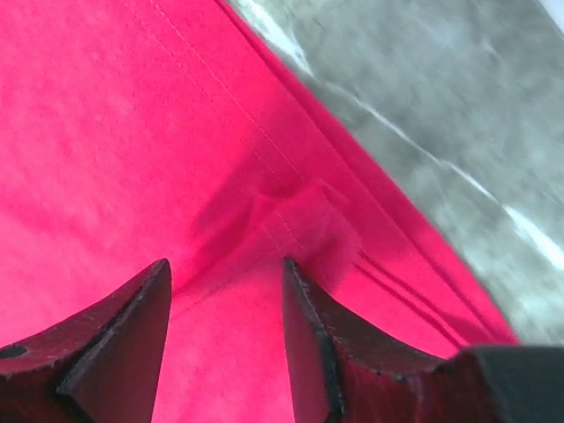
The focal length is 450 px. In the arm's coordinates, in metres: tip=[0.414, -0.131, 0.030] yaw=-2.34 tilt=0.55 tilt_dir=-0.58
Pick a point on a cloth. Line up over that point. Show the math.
Cloth: pixel (38, 116)
Spot straight below the gripper: (229, 258)
Error right in the picture: about -0.066 m
Error up in the picture: about 0.049 m
Picture right, in the arm's axes = (cos(yaw), sin(yaw)) = (cos(-2.34), sin(-2.34)) = (-0.696, -0.718)
Picture up, in the arm's axes = (-sin(yaw), cos(yaw)) = (0.718, -0.696)
Move = error right * picture right + error up * picture up = -0.066 * (-0.696, -0.718) + 0.049 * (0.718, -0.696) = (0.081, 0.013) m
New position = tip + move = (0.414, -0.131) + (0.081, 0.013) = (0.495, -0.118) m
Distance to move = sqrt(0.081^2 + 0.013^2) = 0.082 m
Lined up before moving (within 0.02 m)? 0.082 >= 0.02, so no
